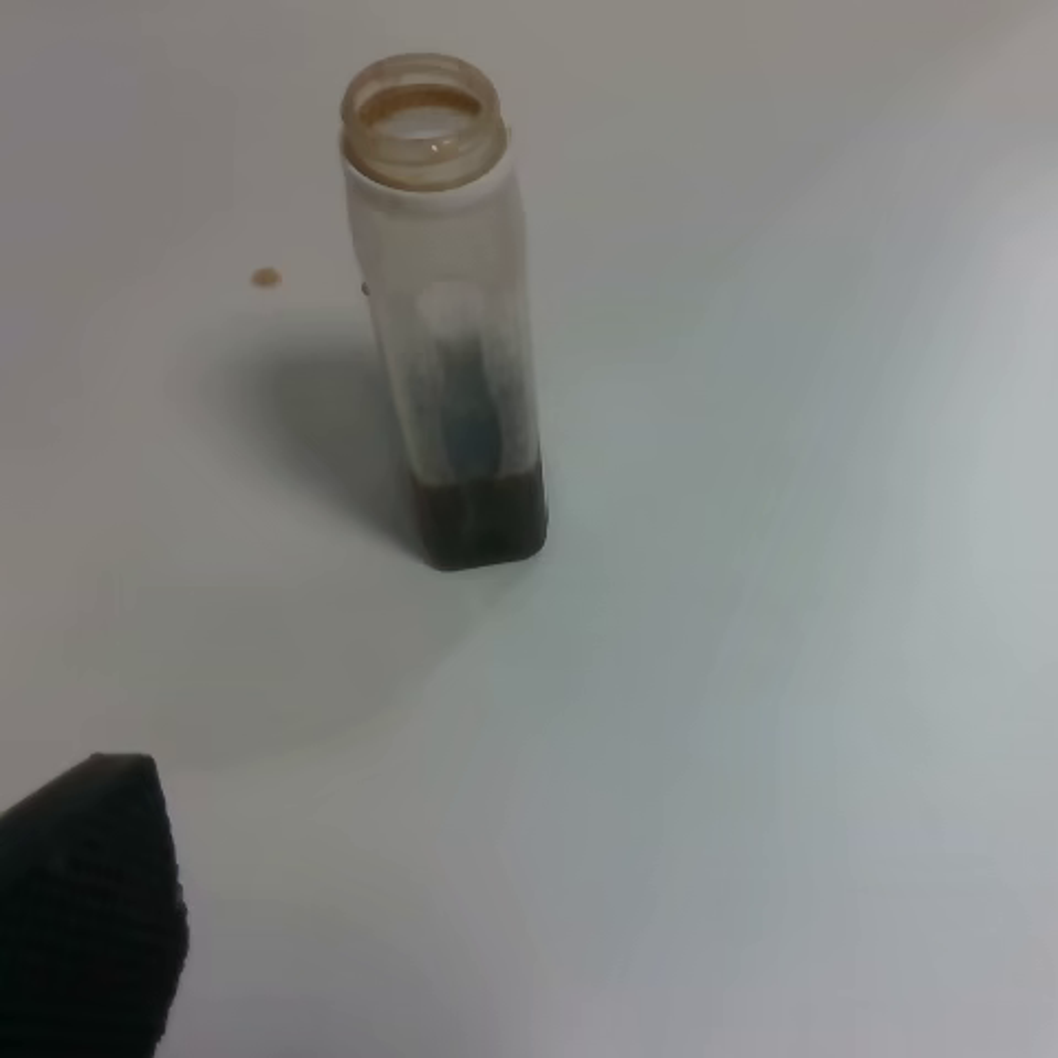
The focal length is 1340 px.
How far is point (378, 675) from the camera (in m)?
0.383
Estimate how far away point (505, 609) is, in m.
0.401
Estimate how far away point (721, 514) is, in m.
0.431
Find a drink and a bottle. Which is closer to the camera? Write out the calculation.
Drink: pixel (477, 516), depth ≈ 38.8 cm
Bottle: pixel (441, 309), depth ≈ 32.4 cm
Compare the depths: 32.4 < 38.8
Answer: bottle
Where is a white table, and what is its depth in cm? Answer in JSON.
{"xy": [929, 554], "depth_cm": 42.8}
